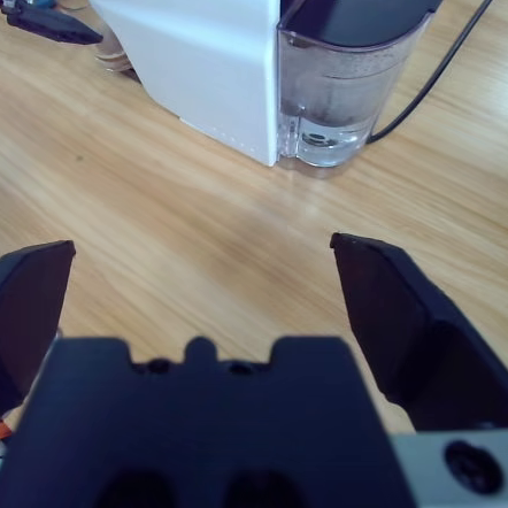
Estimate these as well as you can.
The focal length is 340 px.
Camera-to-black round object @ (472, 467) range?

About 1.8 inches.

